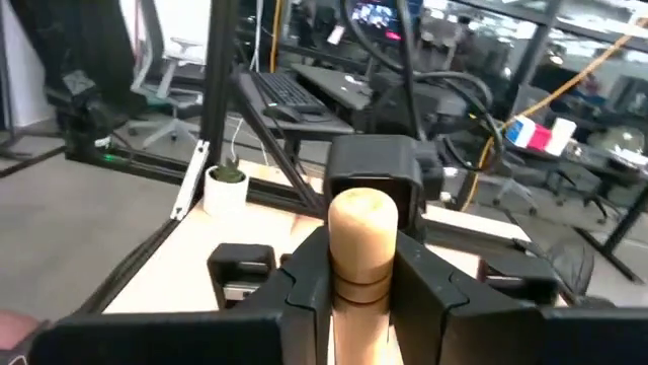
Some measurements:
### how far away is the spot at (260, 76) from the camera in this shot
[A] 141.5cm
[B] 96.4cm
[A]

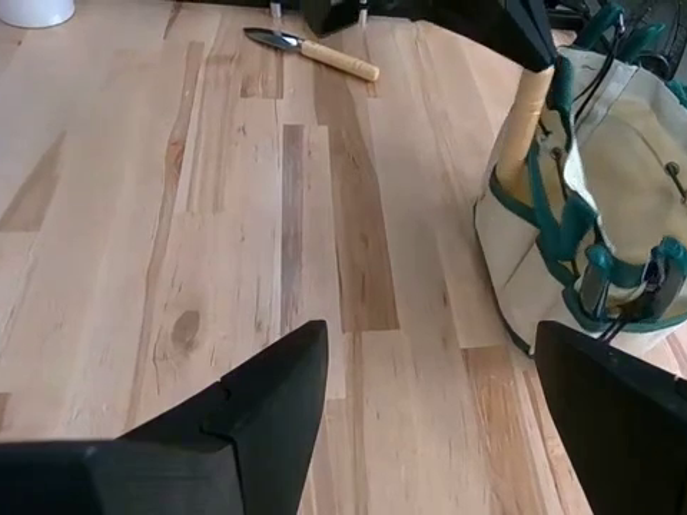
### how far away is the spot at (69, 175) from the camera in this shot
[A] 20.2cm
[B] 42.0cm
[B]

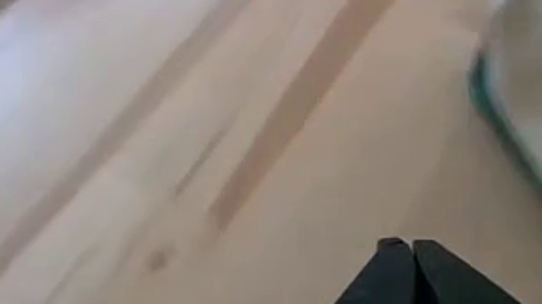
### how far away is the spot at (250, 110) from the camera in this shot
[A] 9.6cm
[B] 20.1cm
[B]

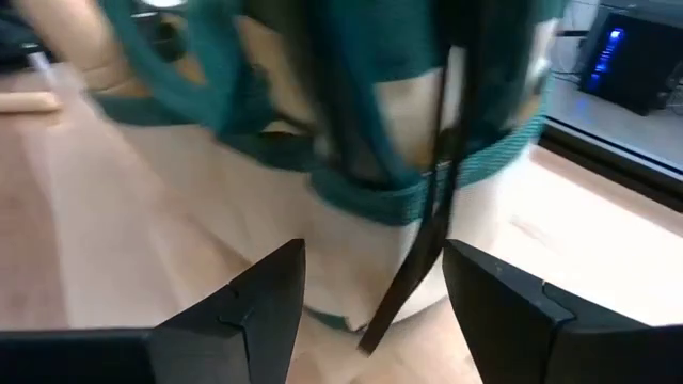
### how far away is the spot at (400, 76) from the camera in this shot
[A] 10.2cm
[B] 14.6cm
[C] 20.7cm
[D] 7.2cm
[D]

